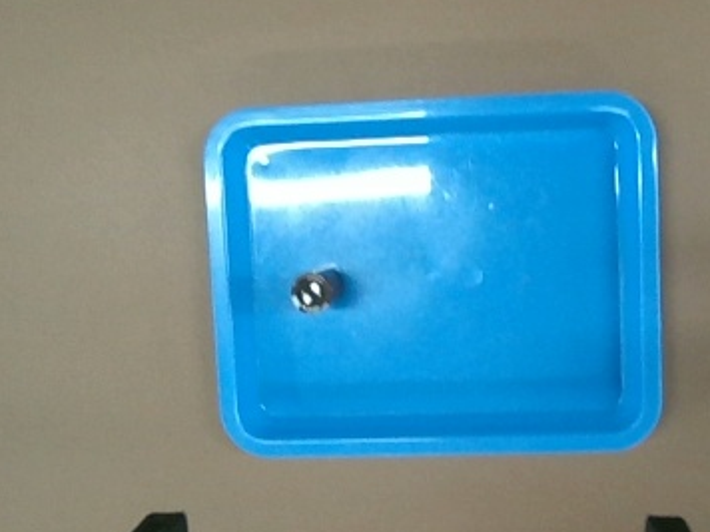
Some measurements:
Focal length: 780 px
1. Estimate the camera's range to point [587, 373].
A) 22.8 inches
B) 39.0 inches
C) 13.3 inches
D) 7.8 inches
A)
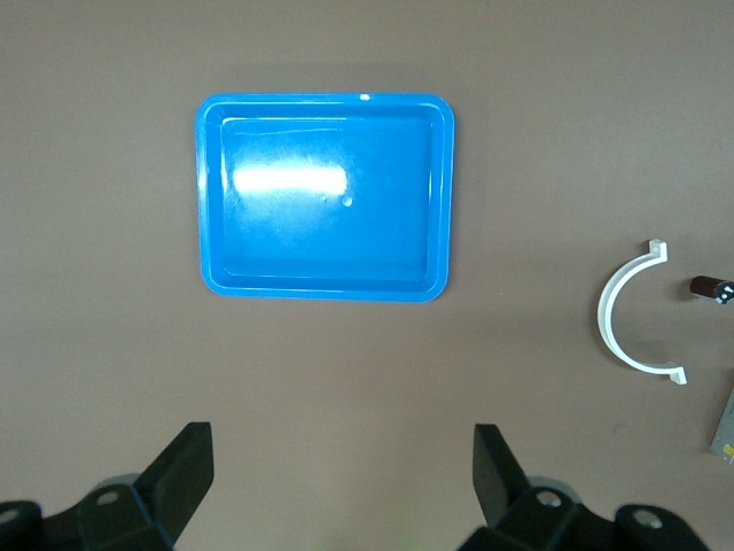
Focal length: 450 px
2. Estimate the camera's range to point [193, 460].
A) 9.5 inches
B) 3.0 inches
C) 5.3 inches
C)
